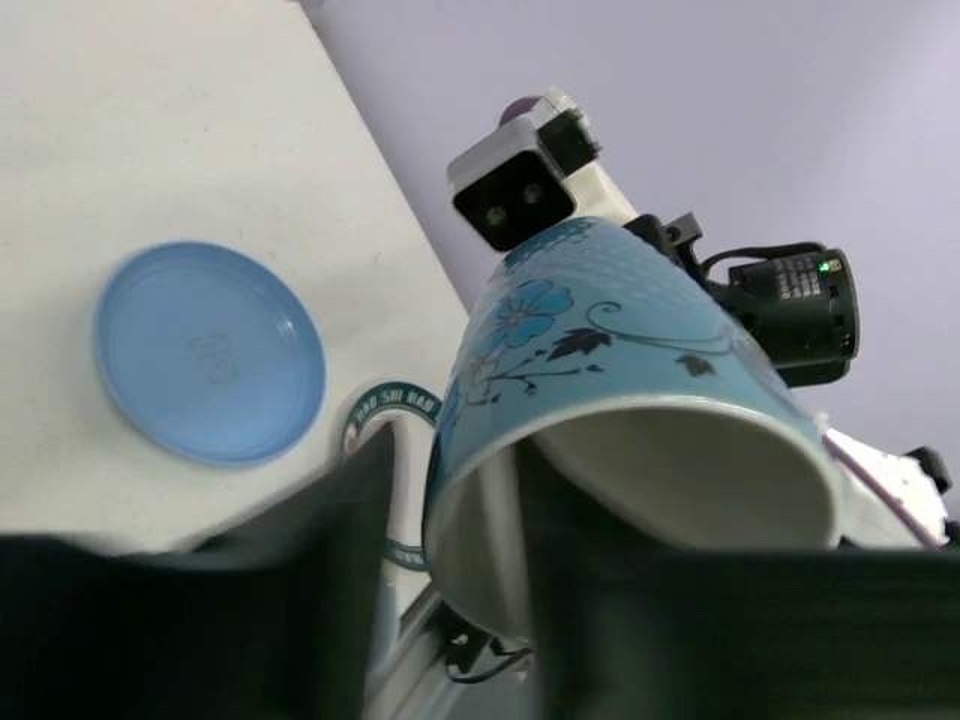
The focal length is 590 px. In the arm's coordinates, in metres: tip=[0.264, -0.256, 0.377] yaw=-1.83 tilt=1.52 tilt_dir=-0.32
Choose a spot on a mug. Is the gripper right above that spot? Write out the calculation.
Mug: pixel (600, 330)
Where the gripper would land: (454, 433)
Offset right in the image ≈ -0.014 m (measured parallel to the ground, though from here the point appears right of the landing spot)
Offset up in the image ≈ -0.002 m
Image right, in the arm's axes = (cos(yaw), sin(yaw)) = (cos(-1.83), sin(-1.83)) = (-0.256, -0.967)
Image up, in the arm's axes = (-sin(yaw), cos(yaw)) = (0.967, -0.256)
Move = offset right × image right + offset up × image up = -0.014 × (-0.256, -0.967) + (-0.002) × (0.967, -0.256) = (0.002, 0.014) m
Target = tip + move = (0.264, -0.256) + (0.002, 0.014) = (0.266, -0.242) m
Distance to move = √(0.002² + 0.014²) = 0.014 m
Lined up (within 0.02 m)? 0.014 < 0.02, so yes
